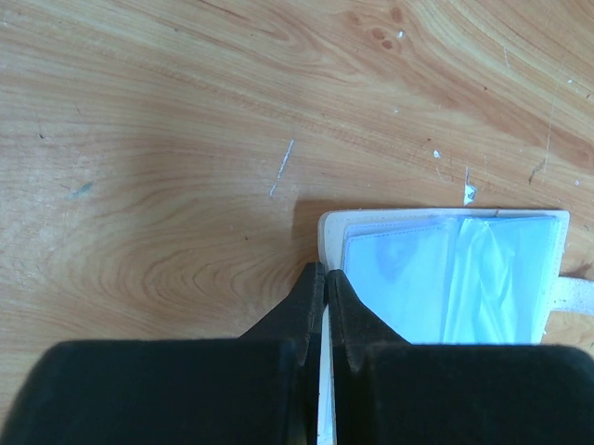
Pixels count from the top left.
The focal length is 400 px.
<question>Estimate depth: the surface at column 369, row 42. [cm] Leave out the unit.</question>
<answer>14.8</answer>
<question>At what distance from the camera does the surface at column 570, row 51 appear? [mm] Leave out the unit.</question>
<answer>186</answer>
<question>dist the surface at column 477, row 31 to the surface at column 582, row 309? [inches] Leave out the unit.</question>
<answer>7.0</answer>
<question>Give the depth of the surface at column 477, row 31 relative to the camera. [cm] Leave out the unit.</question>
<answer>16.4</answer>
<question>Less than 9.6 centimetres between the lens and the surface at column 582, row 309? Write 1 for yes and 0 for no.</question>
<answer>0</answer>
